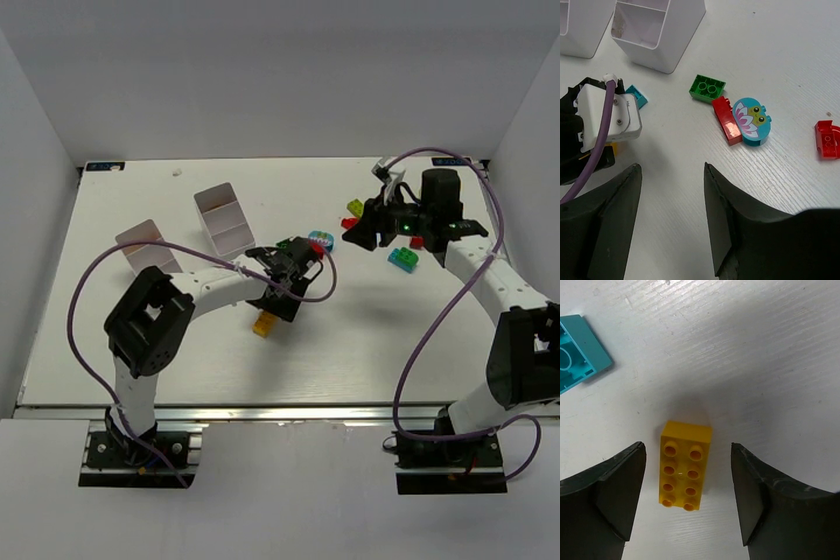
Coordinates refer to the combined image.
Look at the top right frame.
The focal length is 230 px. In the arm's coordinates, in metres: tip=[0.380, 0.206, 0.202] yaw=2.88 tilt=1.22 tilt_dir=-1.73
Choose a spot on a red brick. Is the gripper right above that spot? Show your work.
Red brick: at (726, 119)
Spot straight below the gripper: (712, 196)
Offset right in the image ≈ 0.029 m
Offset up in the image ≈ 0.097 m
Image right, in the arm's axes = (cos(yaw), sin(yaw)) = (cos(2.88), sin(2.88)) = (-0.966, 0.259)
Image up, in the arm's axes = (-sin(yaw), cos(yaw)) = (-0.259, -0.966)
Move = offset right * image right + offset up * image up = 0.029 * (-0.966, 0.259) + 0.097 * (-0.259, -0.966) = (-0.053, -0.086) m
Goal = tip + move = (0.380, 0.206) + (-0.053, -0.086) = (0.327, 0.120) m
Length of the move = sqrt((-0.053)^2 + (-0.086)^2) = 0.101 m
Lined up (within 0.02 m)? 0.101 >= 0.02, so no
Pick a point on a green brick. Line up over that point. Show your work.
Green brick: at (707, 87)
Spot straight below the gripper: (712, 196)
Offset right in the image ≈ 0.004 m
Offset up in the image ≈ 0.156 m
Image right, in the arm's axes = (cos(yaw), sin(yaw)) = (cos(2.88), sin(2.88)) = (-0.966, 0.259)
Image up, in the arm's axes = (-sin(yaw), cos(yaw)) = (-0.259, -0.966)
Move = offset right * image right + offset up * image up = 0.004 * (-0.966, 0.259) + 0.156 * (-0.259, -0.966) = (-0.044, -0.150) m
Goal = tip + move = (0.380, 0.206) + (-0.044, -0.150) = (0.336, 0.056) m
Length of the move = sqrt((-0.044)^2 + (-0.150)^2) = 0.156 m
Lined up to begin with (within 0.02 m)? 0.156 >= 0.02, so no
